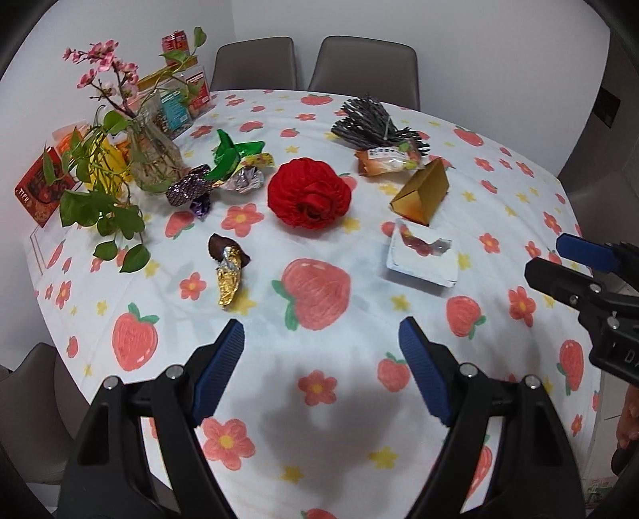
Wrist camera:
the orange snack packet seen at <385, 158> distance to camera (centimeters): 30.8
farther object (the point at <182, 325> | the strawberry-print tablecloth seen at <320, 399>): point at <182, 325>
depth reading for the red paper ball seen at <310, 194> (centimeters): 23.3
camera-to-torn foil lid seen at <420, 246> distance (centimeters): 24.5
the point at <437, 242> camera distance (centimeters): 24.7
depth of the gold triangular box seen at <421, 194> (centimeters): 26.4
